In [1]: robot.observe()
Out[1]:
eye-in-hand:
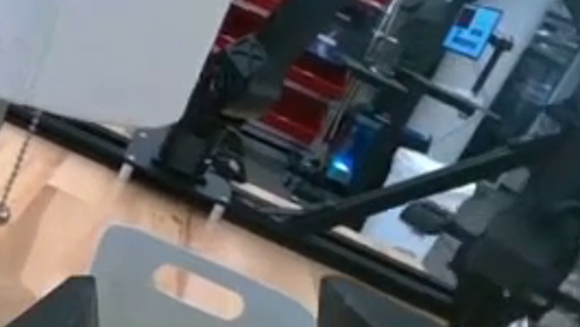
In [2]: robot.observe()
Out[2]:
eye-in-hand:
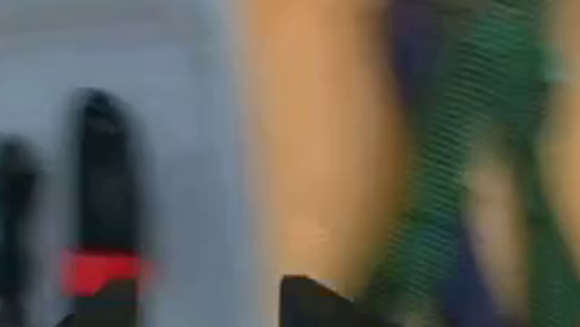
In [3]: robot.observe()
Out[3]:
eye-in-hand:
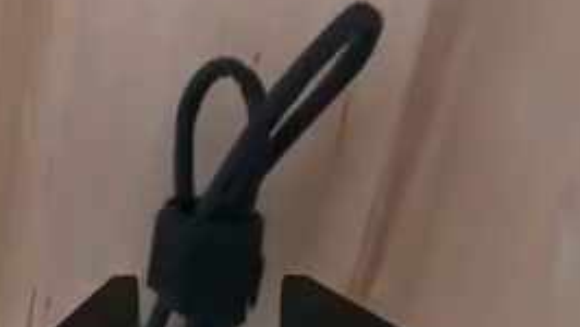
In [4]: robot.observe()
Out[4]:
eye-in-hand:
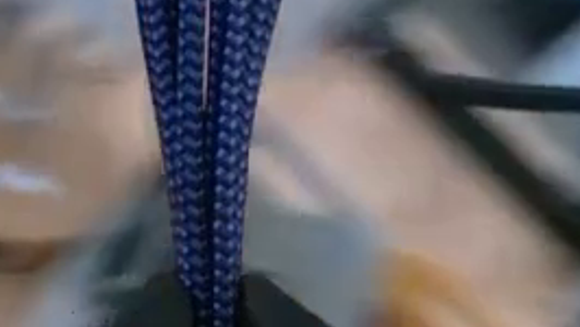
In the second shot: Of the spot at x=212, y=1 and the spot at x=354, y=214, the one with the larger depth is the spot at x=354, y=214.
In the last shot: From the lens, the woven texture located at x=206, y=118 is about 9.8 cm away.
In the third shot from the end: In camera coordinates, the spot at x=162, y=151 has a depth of 25.2 cm.
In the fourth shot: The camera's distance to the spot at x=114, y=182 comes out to 38.8 cm.
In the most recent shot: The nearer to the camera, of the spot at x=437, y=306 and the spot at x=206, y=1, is the spot at x=206, y=1.
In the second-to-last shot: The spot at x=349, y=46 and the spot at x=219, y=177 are 3.0 cm apart.
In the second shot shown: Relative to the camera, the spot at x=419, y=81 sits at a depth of 24.3 cm.
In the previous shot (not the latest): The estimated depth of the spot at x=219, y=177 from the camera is 11.6 cm.
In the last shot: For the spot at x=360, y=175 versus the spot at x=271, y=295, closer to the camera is the spot at x=271, y=295.
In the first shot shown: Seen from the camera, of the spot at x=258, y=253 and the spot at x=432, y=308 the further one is the spot at x=432, y=308.
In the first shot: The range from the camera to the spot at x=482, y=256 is 57.3 cm.
